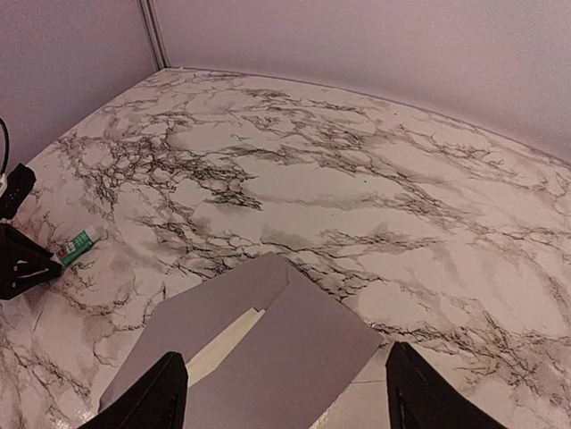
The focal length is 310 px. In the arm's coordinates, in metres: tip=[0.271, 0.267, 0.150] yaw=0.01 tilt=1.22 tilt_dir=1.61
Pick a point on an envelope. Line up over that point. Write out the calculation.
Envelope: at (302, 353)
Spot straight below the gripper: (299, 413)
Offset right in the image ≈ 0.004 m
Offset up in the image ≈ 0.050 m
Image right, in the arm's axes = (cos(yaw), sin(yaw)) = (cos(0.01), sin(0.01)) = (1.000, 0.010)
Image up, in the arm's axes = (-sin(yaw), cos(yaw)) = (-0.010, 1.000)
Move = offset right × image right + offset up × image up = 0.004 × (1.000, 0.010) + 0.050 × (-0.010, 1.000) = (0.004, 0.050) m
New position = tip + move = (0.271, 0.267) + (0.004, 0.050) = (0.275, 0.317) m
Length of the move = √(0.004² + 0.050²) = 0.050 m
Lined up already (within 0.02 m)? 0.050 ≥ 0.02, so no
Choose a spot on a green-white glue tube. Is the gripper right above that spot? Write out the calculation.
Green-white glue tube: at (84, 241)
Spot straight below the gripper: (299, 413)
Offset right in the image ≈ -0.249 m
Offset up in the image ≈ 0.174 m
Image right, in the arm's axes = (cos(yaw), sin(yaw)) = (cos(0.01), sin(0.01)) = (1.000, 0.010)
Image up, in the arm's axes = (-sin(yaw), cos(yaw)) = (-0.010, 1.000)
Move = offset right × image right + offset up × image up = -0.249 × (1.000, 0.010) + 0.174 × (-0.010, 1.000) = (-0.251, 0.172) m
New position = tip + move = (0.271, 0.267) + (-0.251, 0.172) = (0.020, 0.439) m
Length of the move = √((-0.251)² + 0.172²) = 0.304 m
Lined up (within 0.02 m)? 0.304 ≥ 0.02, so no
